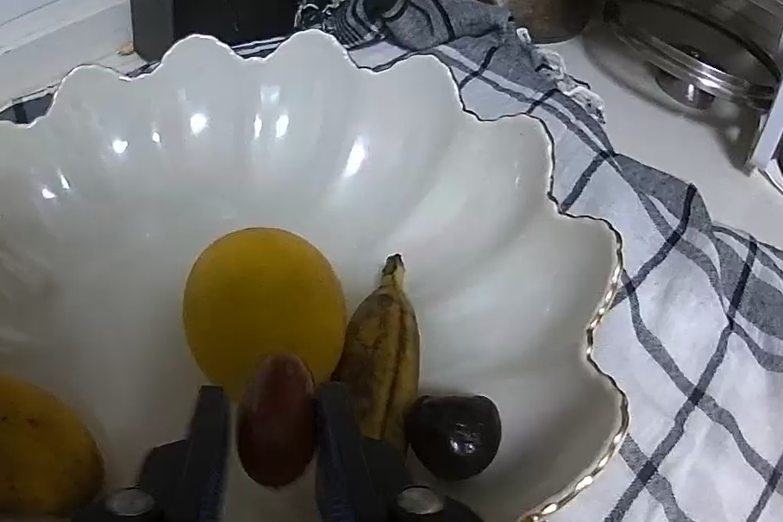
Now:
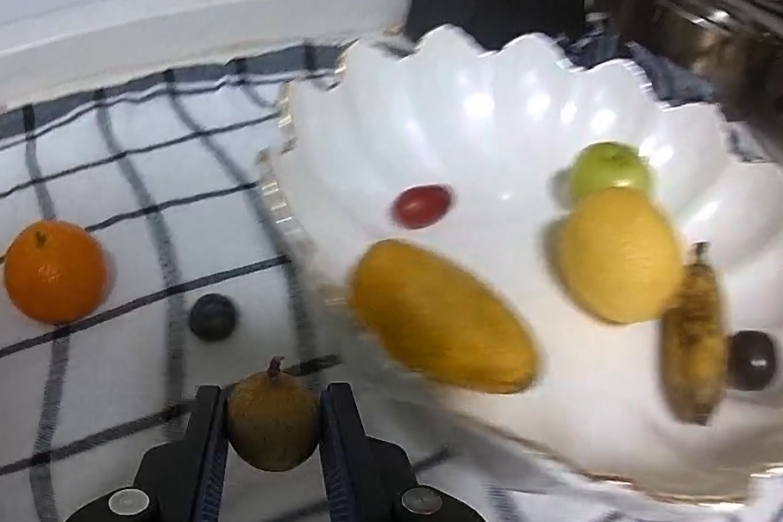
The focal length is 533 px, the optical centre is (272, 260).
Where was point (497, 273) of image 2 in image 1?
[120, 354]
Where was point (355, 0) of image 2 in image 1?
[83, 30]
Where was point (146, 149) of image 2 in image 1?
out of view
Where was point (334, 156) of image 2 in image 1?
out of view
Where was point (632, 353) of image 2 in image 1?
hidden
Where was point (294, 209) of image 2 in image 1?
out of view
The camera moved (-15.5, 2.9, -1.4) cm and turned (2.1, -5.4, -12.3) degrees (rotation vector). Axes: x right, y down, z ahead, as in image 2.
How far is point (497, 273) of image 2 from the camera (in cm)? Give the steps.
Same point in image 1: (120, 354)
Lens distortion: too large to triangulate
Estimated depth: about 23.2 cm
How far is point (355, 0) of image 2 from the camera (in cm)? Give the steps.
Same point in image 1: (83, 30)
Lens distortion: too large to triangulate
Estimated depth: about 43.2 cm
